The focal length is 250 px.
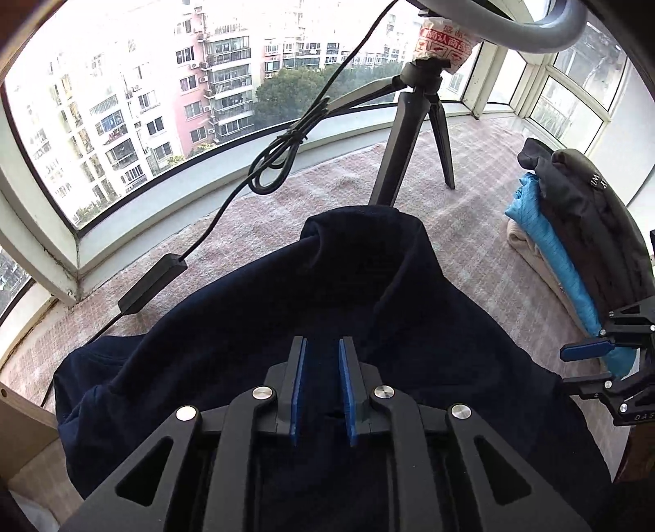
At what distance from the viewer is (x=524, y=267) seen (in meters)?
0.23

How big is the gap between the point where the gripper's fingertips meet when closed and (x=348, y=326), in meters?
0.04

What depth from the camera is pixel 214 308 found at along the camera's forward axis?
5.59 inches

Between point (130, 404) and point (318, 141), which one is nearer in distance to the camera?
point (130, 404)

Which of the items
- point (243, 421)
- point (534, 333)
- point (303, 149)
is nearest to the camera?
point (243, 421)

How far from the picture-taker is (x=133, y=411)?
0.11 metres

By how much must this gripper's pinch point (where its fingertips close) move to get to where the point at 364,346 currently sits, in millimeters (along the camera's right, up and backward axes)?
(26, -11, -30)

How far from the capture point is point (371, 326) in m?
0.17

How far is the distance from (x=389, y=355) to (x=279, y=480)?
4.27 inches

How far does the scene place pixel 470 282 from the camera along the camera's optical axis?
0.705 ft

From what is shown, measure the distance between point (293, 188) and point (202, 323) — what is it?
6.56 inches

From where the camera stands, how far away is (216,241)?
0.682 feet

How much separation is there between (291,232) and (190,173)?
145 millimetres

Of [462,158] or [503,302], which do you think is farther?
[462,158]

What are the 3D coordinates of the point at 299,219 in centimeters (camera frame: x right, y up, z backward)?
(-2.3, 5.4, -22.8)

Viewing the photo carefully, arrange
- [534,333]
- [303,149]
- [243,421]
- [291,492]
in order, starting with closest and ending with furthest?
[243,421] < [291,492] < [534,333] < [303,149]

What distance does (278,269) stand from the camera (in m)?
0.16

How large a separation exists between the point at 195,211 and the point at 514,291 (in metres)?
0.34

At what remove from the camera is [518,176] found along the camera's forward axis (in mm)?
356

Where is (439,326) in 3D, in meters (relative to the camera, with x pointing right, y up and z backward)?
(0.085, -0.036, -0.171)

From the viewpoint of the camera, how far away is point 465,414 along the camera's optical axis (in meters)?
0.06

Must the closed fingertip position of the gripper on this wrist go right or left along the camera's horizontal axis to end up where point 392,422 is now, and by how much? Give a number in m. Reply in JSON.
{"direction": "right", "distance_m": 0.020}

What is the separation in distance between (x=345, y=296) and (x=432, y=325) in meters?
0.07

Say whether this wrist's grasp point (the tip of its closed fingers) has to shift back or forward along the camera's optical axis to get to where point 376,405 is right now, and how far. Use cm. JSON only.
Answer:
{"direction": "back", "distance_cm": 5.9}

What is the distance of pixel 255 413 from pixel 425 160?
360 millimetres

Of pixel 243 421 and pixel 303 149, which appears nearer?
pixel 243 421

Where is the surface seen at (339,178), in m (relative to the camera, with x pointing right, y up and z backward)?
(0.016, 0.109, -0.265)
